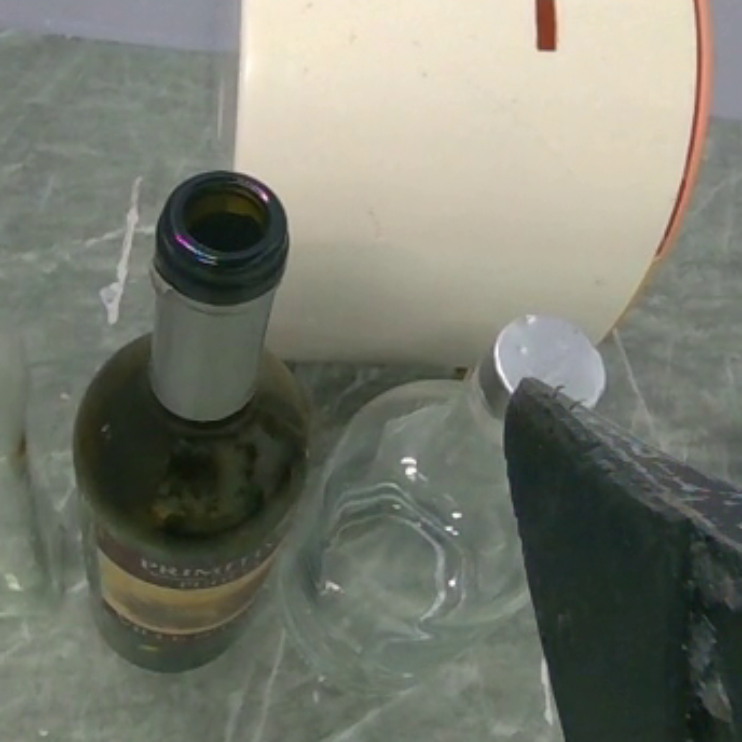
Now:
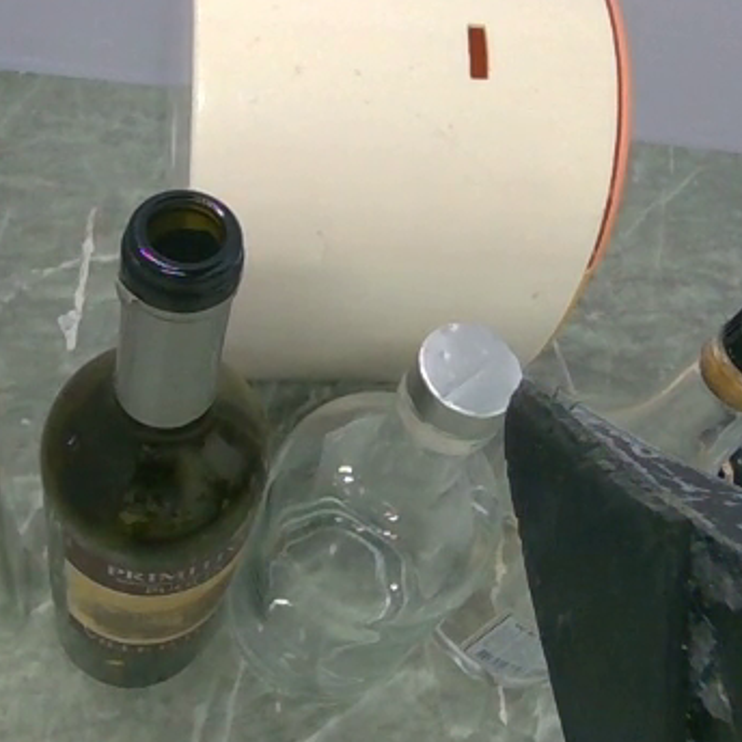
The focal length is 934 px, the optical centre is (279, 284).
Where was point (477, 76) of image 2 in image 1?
[545, 48]
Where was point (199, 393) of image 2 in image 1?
[238, 386]
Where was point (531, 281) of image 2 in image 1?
[595, 267]
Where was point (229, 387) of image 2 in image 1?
[271, 377]
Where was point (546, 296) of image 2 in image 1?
[610, 282]
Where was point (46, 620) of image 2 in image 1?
[82, 600]
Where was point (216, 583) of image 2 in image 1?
[253, 578]
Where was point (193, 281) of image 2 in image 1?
[233, 272]
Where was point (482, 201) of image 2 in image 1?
[545, 182]
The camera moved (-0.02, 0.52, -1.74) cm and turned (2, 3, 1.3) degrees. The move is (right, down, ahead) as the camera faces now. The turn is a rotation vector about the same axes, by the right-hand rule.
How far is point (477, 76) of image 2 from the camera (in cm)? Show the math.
Match in image 1: (545, 48)
Lens distortion: small
Without the rotation = (545, 48) rotated by (-2, -3, -1.3) degrees = (486, 80)
Shift in x = 486 − 477 = 9 px, too small to triangulate
Estimated depth ≈ 35.2 cm
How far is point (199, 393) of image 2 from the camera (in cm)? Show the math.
Match in image 1: (238, 386)
Lens distortion: small
Without the rotation = (238, 386) rotated by (-2, -3, -1.3) degrees = (191, 421)
Shift in y = 421 − 393 = 28 px
Pixels from centre = 421 − 284 = 137 px
Depth = (focal length × move down − pixels from centre × move ahead) ÷ shift = (934 × 0.52 − 137 × (-1.74)) ÷ 28 = (485.68 − (-238.38)) ÷ 28 = 724.06 ÷ 28 = 25.9 cm
